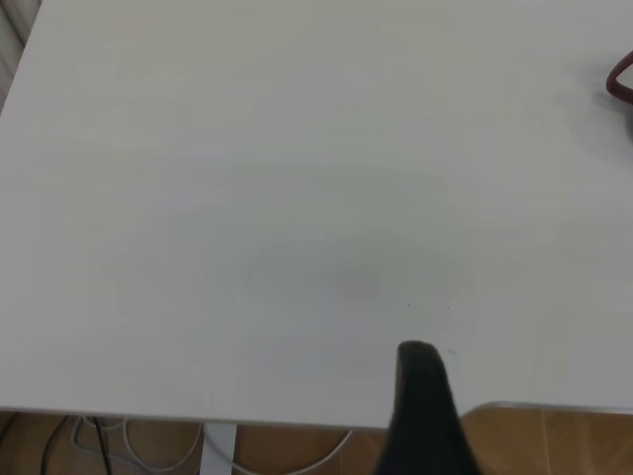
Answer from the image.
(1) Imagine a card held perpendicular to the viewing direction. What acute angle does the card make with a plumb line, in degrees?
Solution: roughly 64 deg
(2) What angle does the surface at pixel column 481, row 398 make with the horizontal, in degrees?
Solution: roughly 0 deg
